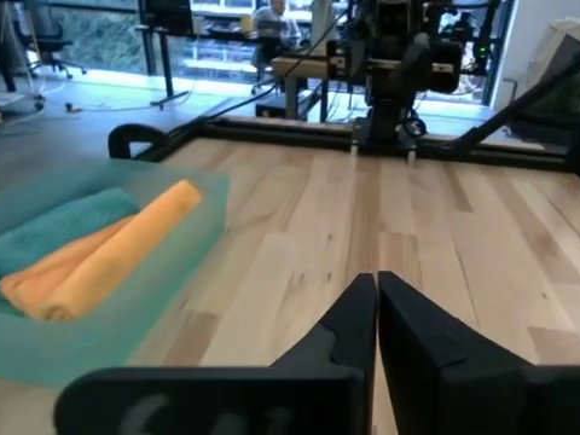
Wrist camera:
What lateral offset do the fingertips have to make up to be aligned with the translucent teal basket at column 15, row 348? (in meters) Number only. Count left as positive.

0.209

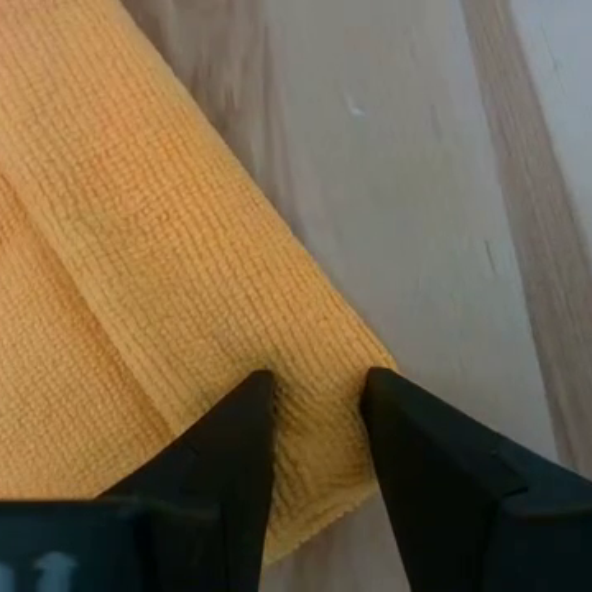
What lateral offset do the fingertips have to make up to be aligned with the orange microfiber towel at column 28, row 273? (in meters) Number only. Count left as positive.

0.063

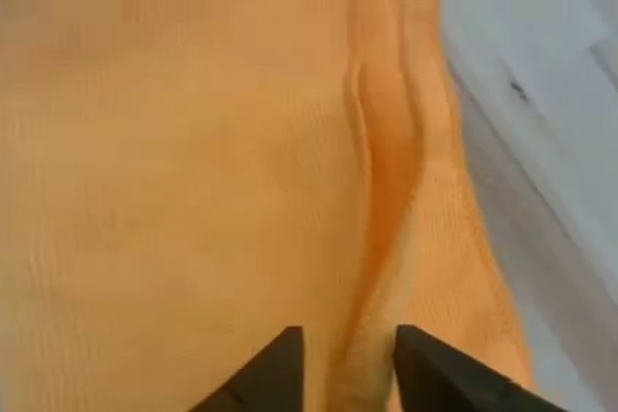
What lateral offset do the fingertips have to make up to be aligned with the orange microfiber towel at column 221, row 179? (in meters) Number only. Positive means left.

0.038

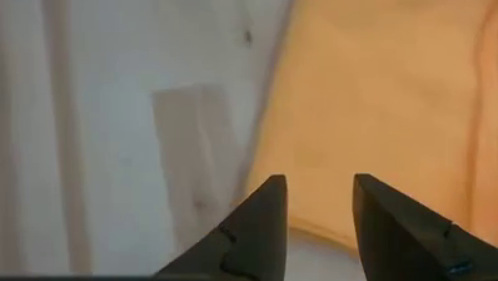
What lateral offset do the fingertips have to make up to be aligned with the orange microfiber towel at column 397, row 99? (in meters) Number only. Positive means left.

-0.059

